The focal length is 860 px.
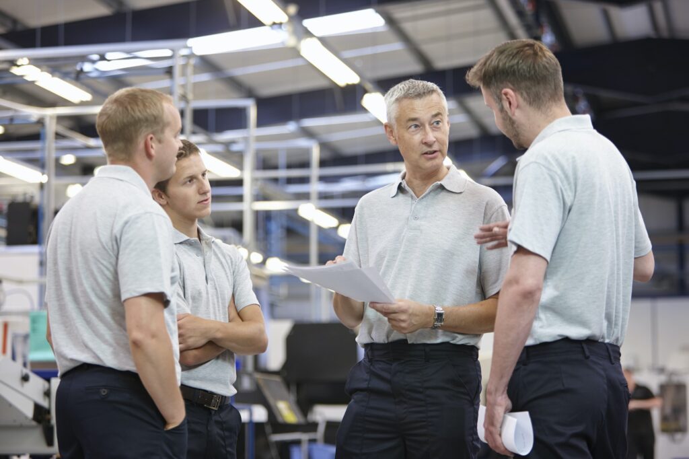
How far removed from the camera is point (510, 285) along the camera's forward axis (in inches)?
79.0

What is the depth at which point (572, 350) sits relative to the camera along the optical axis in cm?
203

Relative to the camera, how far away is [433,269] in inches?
96.3

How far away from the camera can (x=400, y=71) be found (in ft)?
44.7

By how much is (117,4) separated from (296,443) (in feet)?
18.3

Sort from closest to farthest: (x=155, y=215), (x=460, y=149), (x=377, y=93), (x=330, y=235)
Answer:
(x=155, y=215), (x=377, y=93), (x=460, y=149), (x=330, y=235)

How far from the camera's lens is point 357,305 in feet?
8.46

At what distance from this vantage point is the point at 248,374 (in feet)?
23.7

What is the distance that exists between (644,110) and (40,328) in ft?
41.2

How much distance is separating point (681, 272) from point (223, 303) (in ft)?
70.9

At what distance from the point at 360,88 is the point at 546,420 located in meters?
10.6

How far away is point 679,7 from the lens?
11.9 metres

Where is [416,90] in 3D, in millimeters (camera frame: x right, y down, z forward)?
(218, -419, 2582)

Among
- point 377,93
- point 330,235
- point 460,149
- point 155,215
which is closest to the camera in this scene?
point 155,215

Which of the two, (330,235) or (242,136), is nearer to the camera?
(242,136)

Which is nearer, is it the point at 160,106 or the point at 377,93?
the point at 160,106

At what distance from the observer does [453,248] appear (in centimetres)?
246

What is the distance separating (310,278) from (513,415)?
0.63 m

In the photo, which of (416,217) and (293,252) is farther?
(293,252)

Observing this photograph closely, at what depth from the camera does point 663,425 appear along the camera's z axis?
555 inches

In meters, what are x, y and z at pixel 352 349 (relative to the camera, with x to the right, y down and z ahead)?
(0.08, 1.09, 7.80)

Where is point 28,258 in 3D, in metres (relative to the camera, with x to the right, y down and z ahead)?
(-2.46, 0.22, 6.66)

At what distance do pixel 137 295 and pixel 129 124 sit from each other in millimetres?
437
